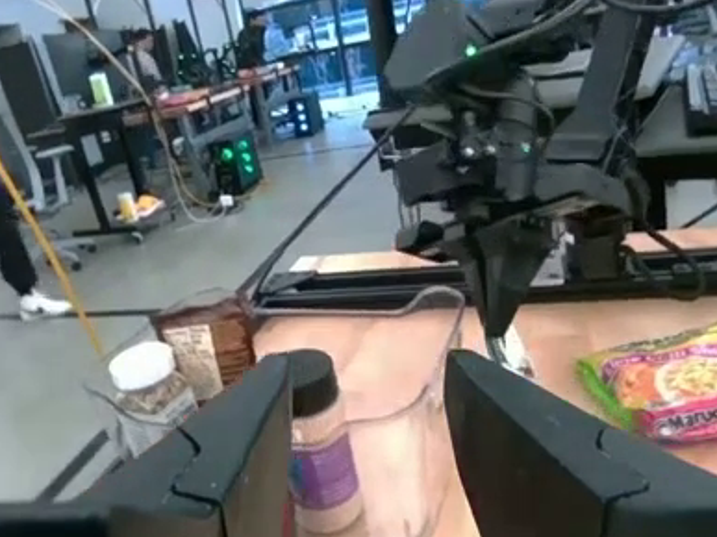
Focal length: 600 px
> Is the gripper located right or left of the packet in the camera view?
Left.
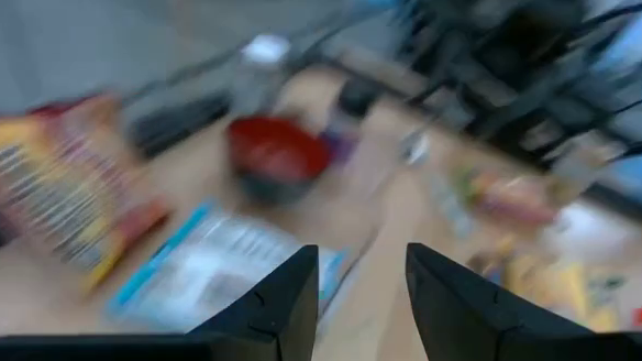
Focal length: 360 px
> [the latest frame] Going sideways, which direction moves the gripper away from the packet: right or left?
Right.
